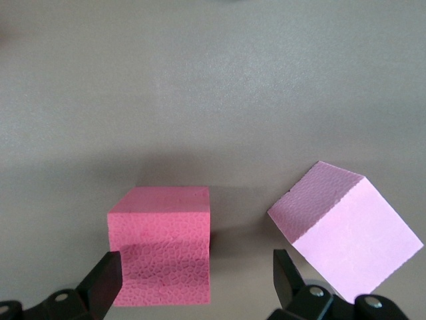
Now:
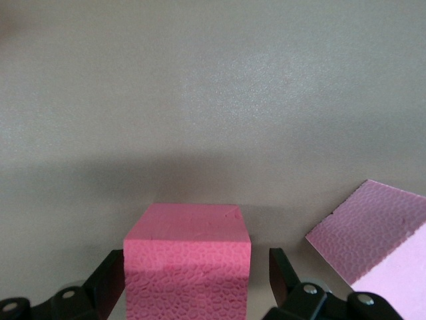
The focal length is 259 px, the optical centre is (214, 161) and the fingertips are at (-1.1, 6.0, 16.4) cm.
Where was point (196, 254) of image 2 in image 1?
[166, 223]
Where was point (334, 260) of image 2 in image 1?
[284, 227]
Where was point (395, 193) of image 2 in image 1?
[334, 171]
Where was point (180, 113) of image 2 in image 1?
[154, 108]
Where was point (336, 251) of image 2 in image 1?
[287, 220]
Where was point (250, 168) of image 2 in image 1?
[217, 154]
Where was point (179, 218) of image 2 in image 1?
[155, 197]
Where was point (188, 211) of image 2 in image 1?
[164, 192]
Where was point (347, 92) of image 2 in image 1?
[298, 86]
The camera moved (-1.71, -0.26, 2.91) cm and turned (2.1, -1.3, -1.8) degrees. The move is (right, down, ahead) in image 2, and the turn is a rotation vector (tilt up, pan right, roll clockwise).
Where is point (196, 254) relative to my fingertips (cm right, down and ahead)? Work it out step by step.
Match in image 1: (166, 223)
Lens distortion: small
Without the rotation = (166, 223) rotated by (-2.1, 1.3, 1.8) degrees = (170, 231)
Shift in x = 170 - 196 = -26 px
Pixels from centre = 170 - 214 = -44 px
Depth = (focal length * move right - pixels from centre * move ahead) / shift = (259 * (-1.71) - (-44) * 2.91) / (-26) = (-442.89 - (-128.04)) / (-26) = -314.85 / (-26) = 12.1 cm
Right of the camera = (x - centre x) * depth / focal length = (196 - 214) * 12.1 / 259 = -0.8 cm
Down from the camera = (y - centre y) * depth / focal length = (254 - 161) * 12.1 / 259 = 4.3 cm
From the fingertips = (right, down, depth) - fingertips = (-0.8, 4.3, 12.1) - (-1.1, 6.0, 16.4) = (0.3, -1.7, -4.3) cm
Between the fingers? no
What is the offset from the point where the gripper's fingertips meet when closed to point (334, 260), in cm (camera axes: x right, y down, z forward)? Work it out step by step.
Match in image 1: (284, 227)
Lens distortion: small
Without the rotation = (284, 227) rotated by (-2.1, 1.3, 1.8) degrees = (289, 240)
Shift in x = 289 - 334 = -45 px
Pixels from centre = 289 - 214 = 75 px
Depth = (focal length * move right - pixels from centre * move ahead) / shift = (259 * (-1.71) - 75 * 2.91) / (-45) = (-442.89 - 218.25) / (-45) = -661.14 / (-45) = 14.7 cm
Right of the camera = (x - centre x) * depth / focal length = (334 - 214) * 14.7 / 259 = 6.8 cm
Down from the camera = (y - centre y) * depth / focal length = (260 - 161) * 14.7 / 259 = 5.6 cm
From the fingertips = (right, down, depth) - fingertips = (6.8, 5.6, 14.7) - (-1.1, 6.0, 16.4) = (7.9, -0.4, -1.7) cm
Between the fingers? no
